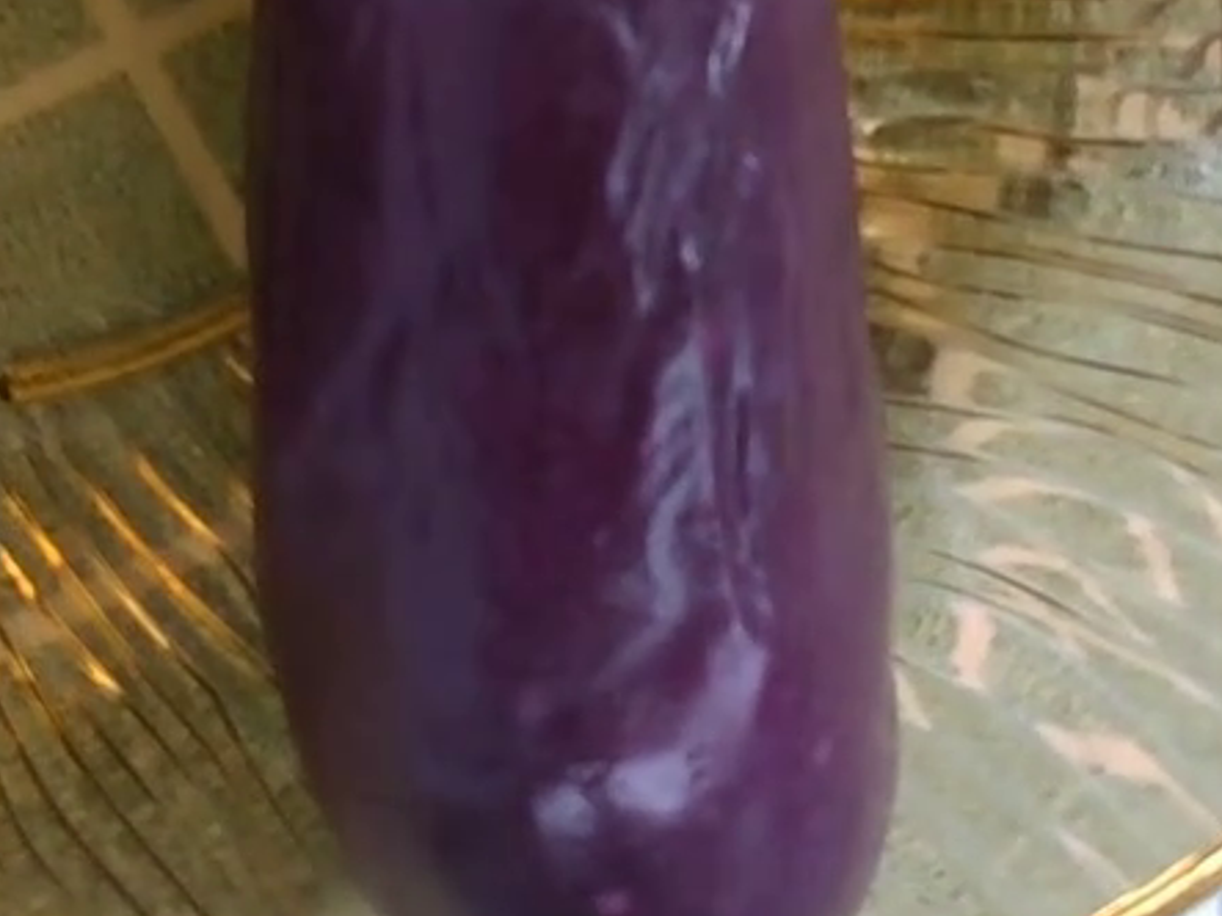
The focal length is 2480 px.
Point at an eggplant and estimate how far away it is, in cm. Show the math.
Location: (561, 335)
Opposite edges: (252, 126), (847, 108)
Size in the image = √((847 − 252)² + (126 − 108)²) = 595 px
True size ≈ 3.7 cm
Depth = focal length × true size / size in the image = 2480 × 3.7 / 595 = 15.4 cm
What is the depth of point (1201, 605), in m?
0.186
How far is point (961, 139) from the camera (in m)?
0.193
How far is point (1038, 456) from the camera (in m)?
0.195
